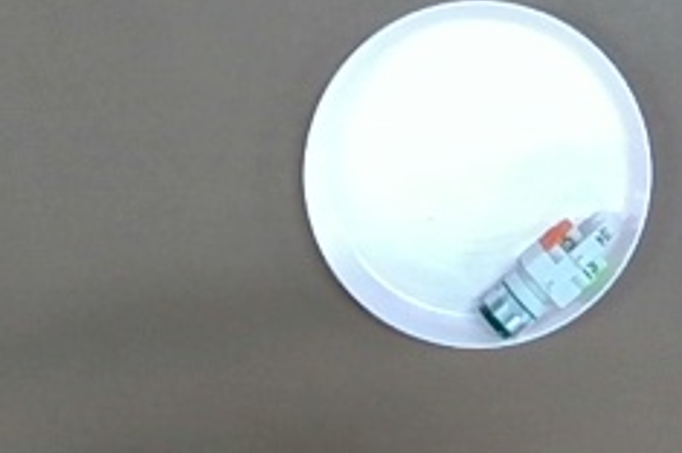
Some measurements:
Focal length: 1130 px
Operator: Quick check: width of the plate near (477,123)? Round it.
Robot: Approx. 18 centimetres.
